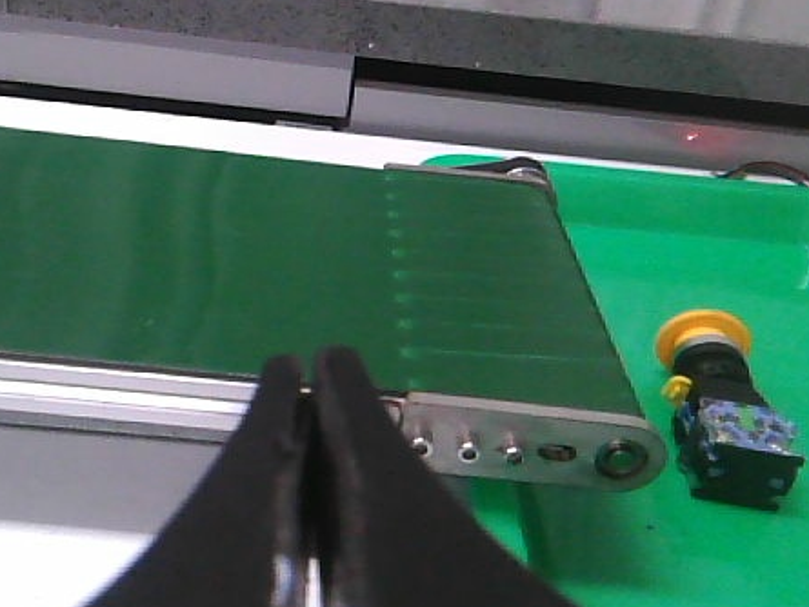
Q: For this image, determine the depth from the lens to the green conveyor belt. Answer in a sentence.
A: It's about 33.3 cm away.
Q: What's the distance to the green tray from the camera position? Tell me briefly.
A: Somewhere near 46.3 cm.
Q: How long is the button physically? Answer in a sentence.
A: It measures roughly 8.3 cm.
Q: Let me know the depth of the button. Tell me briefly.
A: Around 35.3 cm.
